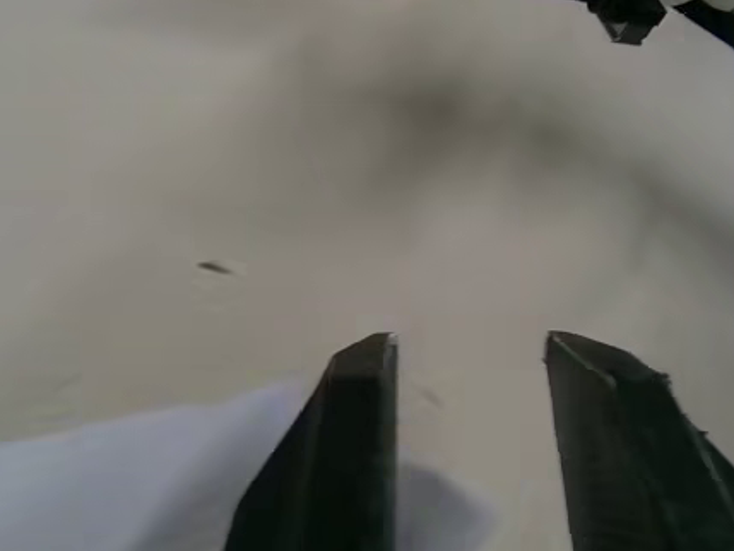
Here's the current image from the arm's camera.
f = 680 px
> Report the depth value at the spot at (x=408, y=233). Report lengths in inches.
8.0 in
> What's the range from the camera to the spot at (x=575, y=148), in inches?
11.4 in
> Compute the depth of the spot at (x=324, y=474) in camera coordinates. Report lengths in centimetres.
6.6 cm
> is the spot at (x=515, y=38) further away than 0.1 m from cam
yes
